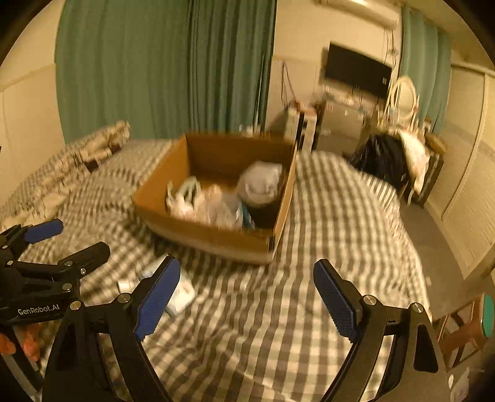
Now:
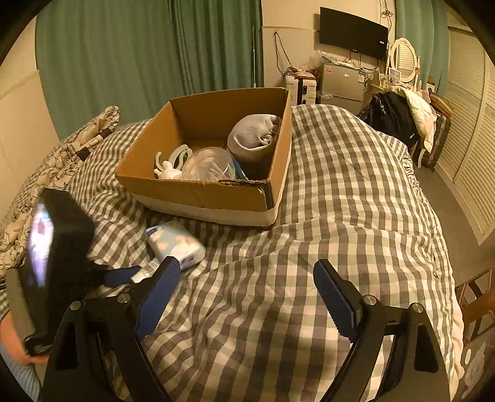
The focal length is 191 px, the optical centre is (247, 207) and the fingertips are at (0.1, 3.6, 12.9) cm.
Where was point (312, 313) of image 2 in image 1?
[300, 336]
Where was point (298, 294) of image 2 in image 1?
[289, 321]
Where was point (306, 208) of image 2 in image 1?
[299, 251]
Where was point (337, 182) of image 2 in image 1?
[327, 230]
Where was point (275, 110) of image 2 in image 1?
[280, 160]
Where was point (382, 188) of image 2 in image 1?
[365, 238]
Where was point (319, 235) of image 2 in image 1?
[308, 275]
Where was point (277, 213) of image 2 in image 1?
[275, 254]
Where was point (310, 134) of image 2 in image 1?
[308, 182]
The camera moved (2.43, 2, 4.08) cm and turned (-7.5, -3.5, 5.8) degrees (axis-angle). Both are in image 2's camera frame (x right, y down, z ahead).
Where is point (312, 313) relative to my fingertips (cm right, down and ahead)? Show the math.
Match in image 1: (300, 336)
Lens distortion: too large to triangulate
Depth by eye ≈ 12.3 cm
Right of the camera ≈ 4.9 cm
Down from the camera ≈ 8.1 cm
Offset = (right, down, depth) - fingertips = (4.9, 8.1, 12.3) - (0.1, 3.6, 12.9) = (4.8, 4.5, -0.6) cm
Between the fingers? no
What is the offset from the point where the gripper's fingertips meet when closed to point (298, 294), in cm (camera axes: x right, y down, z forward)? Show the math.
Match in image 1: (289, 321)
Lens distortion: too large to triangulate
Depth by eye ≈ 14.7 cm
Right of the camera ≈ 4.3 cm
Down from the camera ≈ 7.5 cm
Offset = (right, down, depth) - fingertips = (4.3, 7.5, 14.7) - (0.1, 3.6, 12.9) = (4.2, 3.9, 1.8) cm
Between the fingers? no
